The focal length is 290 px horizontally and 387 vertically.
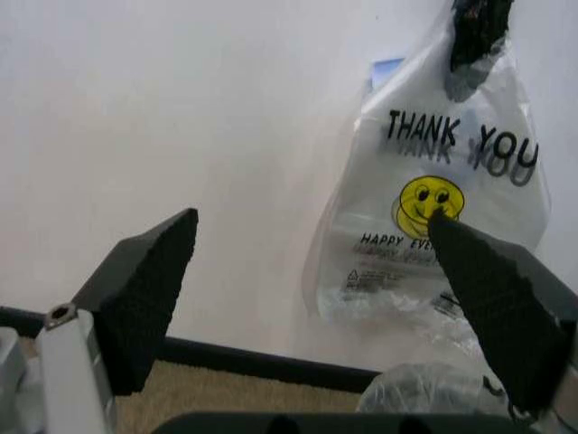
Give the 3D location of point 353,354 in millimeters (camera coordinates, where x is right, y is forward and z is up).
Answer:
(143, 629, -221)

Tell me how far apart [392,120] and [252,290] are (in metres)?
0.34

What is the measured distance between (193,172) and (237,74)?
0.453 feet

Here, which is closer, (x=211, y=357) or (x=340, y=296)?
(x=340, y=296)

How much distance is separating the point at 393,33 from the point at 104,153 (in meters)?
0.46

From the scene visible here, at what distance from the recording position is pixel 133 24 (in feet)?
1.31

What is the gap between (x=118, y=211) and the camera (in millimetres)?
499

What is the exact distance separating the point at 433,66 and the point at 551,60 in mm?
193

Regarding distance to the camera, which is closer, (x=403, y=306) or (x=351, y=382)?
(x=403, y=306)

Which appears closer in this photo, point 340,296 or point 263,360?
point 340,296

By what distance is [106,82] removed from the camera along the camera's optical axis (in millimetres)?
425

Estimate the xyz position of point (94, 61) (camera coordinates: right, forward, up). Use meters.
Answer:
(-0.277, 0.415, 0.167)

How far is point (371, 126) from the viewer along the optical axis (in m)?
0.38

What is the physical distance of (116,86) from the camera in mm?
428

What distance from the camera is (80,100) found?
434 mm

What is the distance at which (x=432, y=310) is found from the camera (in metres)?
0.54

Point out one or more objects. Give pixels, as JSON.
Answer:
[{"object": "hanging bag", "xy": [442, 208]}]

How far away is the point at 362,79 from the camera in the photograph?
43.0 cm
